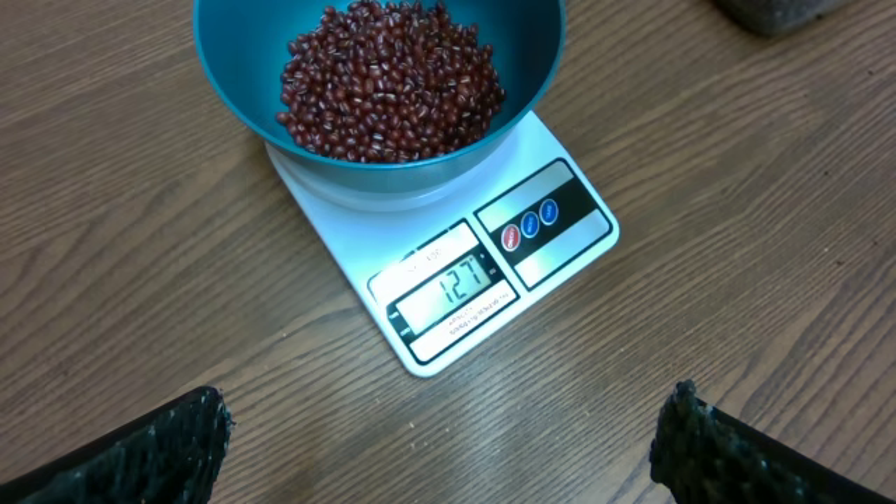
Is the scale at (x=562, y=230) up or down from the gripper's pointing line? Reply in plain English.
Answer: In the gripper's own frame, the vertical direction toward the scale at (x=562, y=230) is down.
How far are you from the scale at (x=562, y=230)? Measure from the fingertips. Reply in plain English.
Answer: The gap between the jaw tips and the scale at (x=562, y=230) is about 19.2 centimeters.
